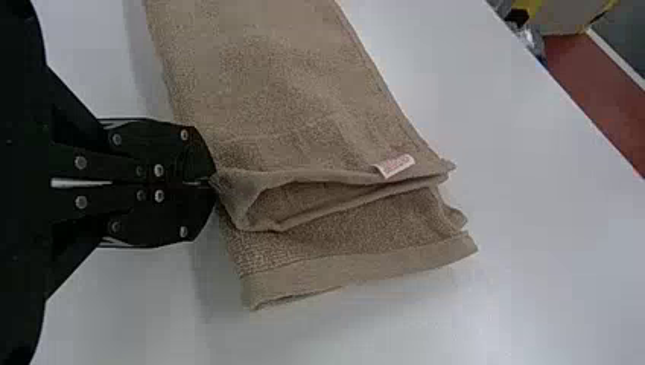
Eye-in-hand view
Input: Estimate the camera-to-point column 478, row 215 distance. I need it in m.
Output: 0.260
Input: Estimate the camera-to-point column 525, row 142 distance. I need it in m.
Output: 0.318
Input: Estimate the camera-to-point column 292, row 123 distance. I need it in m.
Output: 0.246
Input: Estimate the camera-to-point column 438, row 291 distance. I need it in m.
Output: 0.220
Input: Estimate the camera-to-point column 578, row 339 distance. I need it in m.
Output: 0.226
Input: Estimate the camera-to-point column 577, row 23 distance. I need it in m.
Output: 2.231
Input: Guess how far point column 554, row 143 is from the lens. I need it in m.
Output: 0.327
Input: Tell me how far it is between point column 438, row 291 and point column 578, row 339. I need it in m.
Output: 0.106
